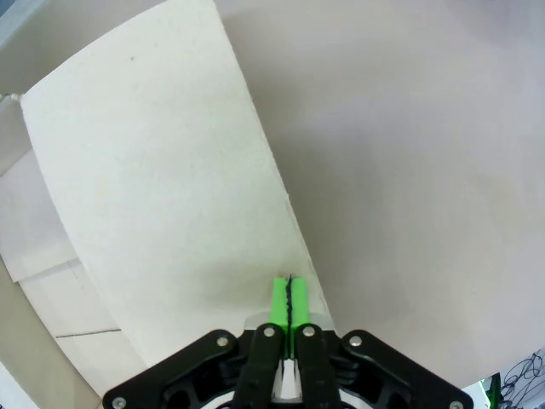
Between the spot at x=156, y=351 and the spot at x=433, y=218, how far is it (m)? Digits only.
0.234
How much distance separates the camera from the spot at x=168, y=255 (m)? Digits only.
0.148
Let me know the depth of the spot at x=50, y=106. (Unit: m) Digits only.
0.126
